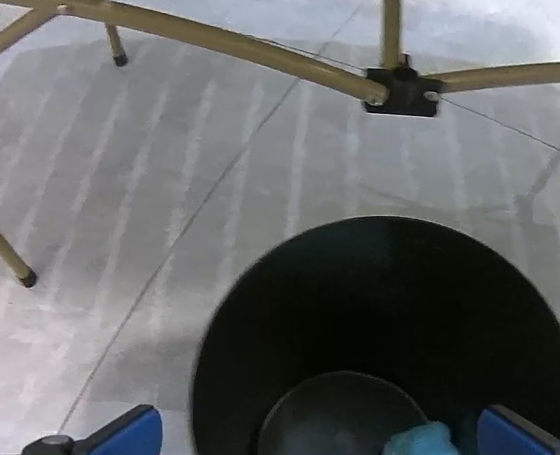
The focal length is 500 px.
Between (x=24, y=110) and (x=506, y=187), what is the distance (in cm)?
79.8

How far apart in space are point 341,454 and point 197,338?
0.21m

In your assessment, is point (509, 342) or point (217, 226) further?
point (217, 226)

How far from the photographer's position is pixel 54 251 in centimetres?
62.4

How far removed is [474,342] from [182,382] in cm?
32.4

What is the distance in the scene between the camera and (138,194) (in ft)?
2.19

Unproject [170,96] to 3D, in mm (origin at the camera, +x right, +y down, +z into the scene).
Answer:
(-177, -212, 772)

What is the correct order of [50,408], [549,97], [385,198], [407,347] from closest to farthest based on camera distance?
[407,347] → [50,408] → [385,198] → [549,97]

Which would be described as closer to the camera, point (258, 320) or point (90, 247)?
point (258, 320)

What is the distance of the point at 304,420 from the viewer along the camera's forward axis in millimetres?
494

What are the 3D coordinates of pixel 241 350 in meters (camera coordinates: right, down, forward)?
(-0.026, 0.081, 0.323)

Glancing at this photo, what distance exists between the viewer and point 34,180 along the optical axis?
693 millimetres

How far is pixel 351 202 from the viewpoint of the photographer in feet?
2.13

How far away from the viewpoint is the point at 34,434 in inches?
19.42

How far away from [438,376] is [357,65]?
561 millimetres

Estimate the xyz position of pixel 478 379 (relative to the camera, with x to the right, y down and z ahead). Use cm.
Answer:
(15.5, 11.7, 35.4)

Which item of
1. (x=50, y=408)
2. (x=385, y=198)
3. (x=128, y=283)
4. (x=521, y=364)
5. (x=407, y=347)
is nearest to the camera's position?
(x=521, y=364)

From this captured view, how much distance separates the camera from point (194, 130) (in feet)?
2.39

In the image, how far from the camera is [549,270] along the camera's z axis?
1.925ft

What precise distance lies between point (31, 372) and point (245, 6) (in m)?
0.75

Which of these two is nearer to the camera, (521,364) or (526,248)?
(521,364)

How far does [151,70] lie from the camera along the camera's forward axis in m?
0.81

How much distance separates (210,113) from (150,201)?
6.94 inches
